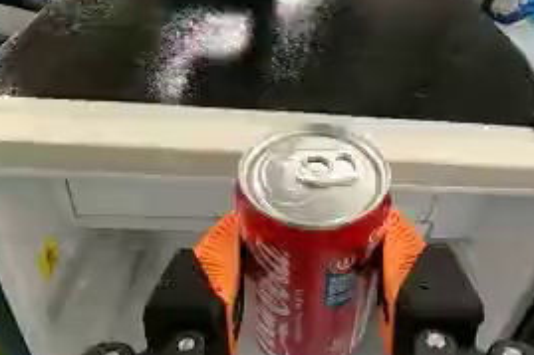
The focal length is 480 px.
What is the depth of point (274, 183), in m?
0.167
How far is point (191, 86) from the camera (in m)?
0.357
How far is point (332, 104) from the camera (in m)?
0.357
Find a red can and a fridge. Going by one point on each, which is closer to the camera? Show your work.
Red can: at (306, 292), depth ≈ 17.3 cm
Fridge: at (40, 127), depth ≈ 29.2 cm
Compare the depths: 17.3 < 29.2
Closer to the camera: red can
